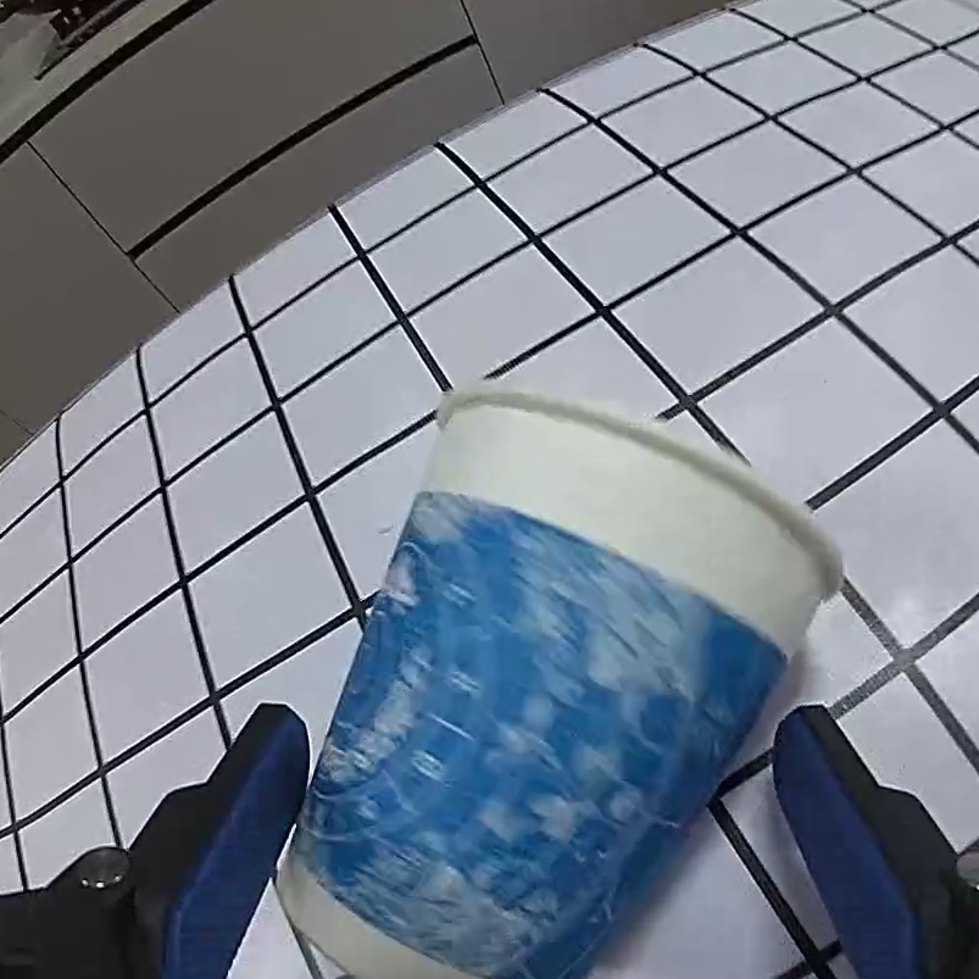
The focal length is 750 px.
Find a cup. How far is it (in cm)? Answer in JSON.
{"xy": [594, 604], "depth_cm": 9.6}
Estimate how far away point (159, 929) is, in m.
0.066
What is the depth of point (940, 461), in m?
0.150
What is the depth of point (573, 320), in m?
0.199
